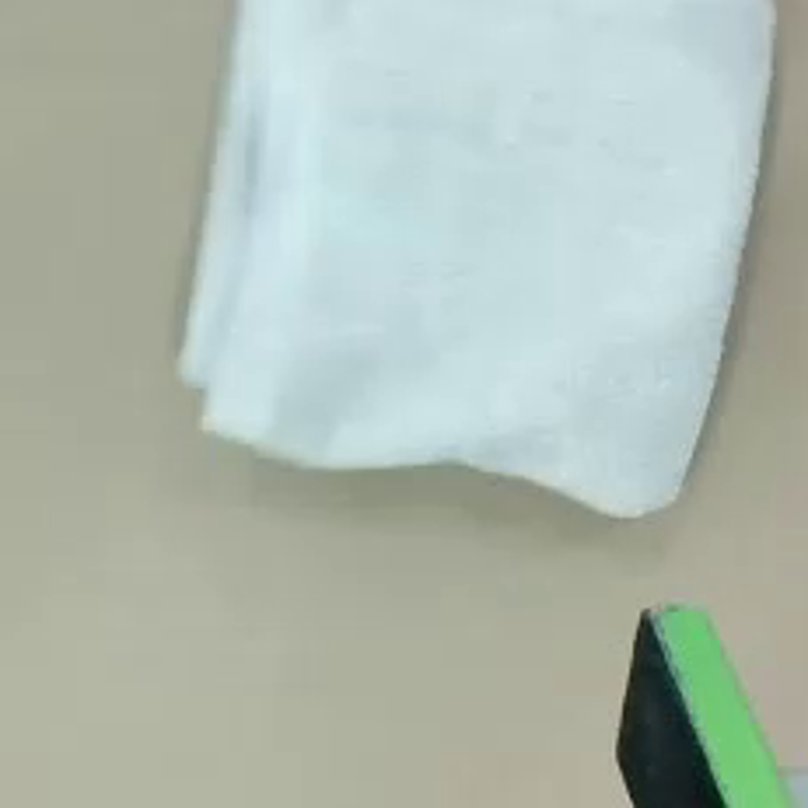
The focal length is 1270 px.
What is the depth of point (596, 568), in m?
0.419
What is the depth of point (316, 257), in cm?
40.1
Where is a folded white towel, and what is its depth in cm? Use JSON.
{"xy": [484, 225], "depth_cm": 39.0}
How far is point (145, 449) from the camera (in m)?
0.454
